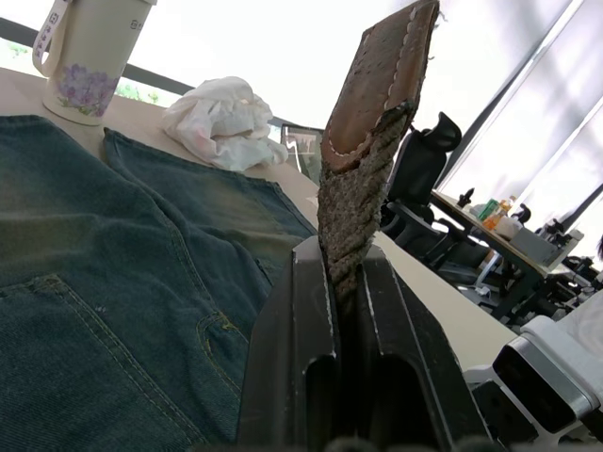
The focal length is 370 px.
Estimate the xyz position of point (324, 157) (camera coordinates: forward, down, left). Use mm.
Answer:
(94, -18, -6)

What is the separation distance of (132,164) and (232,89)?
24.4cm

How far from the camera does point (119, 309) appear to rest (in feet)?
0.80

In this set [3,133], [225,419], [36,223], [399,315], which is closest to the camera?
[399,315]

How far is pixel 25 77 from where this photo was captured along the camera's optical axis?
0.46m

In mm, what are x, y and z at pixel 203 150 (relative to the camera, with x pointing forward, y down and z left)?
(562, -117, 148)

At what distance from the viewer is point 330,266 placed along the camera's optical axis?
0.245 ft

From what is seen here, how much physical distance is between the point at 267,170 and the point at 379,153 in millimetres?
642

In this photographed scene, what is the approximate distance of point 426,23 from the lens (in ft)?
0.28

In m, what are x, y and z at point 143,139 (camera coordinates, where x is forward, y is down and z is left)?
(0.509, -0.121, 0.218)

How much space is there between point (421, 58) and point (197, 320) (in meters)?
0.23

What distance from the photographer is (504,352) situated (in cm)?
20.8

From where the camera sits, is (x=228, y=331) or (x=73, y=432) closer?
(x=73, y=432)

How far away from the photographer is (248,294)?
33.5 centimetres

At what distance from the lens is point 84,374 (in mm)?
196

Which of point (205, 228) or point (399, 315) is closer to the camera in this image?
point (399, 315)

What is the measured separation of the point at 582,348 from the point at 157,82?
92.8cm

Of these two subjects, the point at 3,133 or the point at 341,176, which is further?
the point at 3,133

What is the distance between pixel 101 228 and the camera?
0.949ft

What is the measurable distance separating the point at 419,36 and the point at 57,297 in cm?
24.3

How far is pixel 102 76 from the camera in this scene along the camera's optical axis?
43.0 centimetres

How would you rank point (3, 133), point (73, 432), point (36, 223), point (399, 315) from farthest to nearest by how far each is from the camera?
point (3, 133) → point (36, 223) → point (73, 432) → point (399, 315)

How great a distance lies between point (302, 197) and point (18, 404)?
55.7 cm
